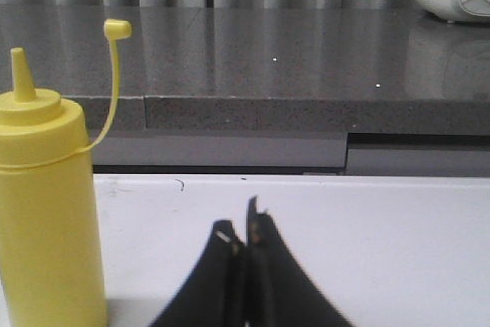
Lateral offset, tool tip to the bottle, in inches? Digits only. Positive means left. +4.5
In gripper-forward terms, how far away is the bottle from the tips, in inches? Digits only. 5.8
